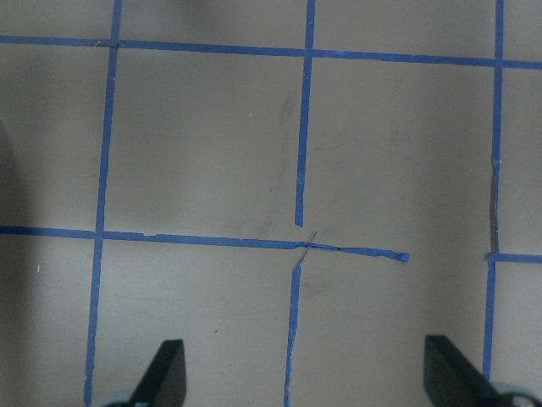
<question>The point at (513, 247) is how far from the point at (40, 126) (cm)? Format: JSON</question>
<answer>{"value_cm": 60.2}</answer>
<question>Work out how far the point at (40, 126) is from the camera's viewpoint. In cm, please. Format: JSON</question>
<answer>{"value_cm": 48.6}</answer>
<question>Estimate how far from the lens the point at (38, 285) is. In cm, please. Format: JSON</question>
<answer>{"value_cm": 48.2}</answer>
<question>Please report the distance between the lens and the point at (334, 117). In cm, please. Format: JSON</question>
<answer>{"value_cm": 48.5}</answer>
<question>Estimate the distance that separates the point at (334, 117) and the point at (521, 343). In cm, please. Format: JSON</question>
<answer>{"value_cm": 35.8}</answer>
<question>camera to the point at (521, 343) distance pls
In cm, please. Format: JSON</question>
<answer>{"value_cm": 47.7}</answer>
<question>Roughly how far is the point at (38, 285) from the point at (221, 163) in the actual scene (cm)? Format: JSON</question>
<answer>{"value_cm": 27.0}</answer>
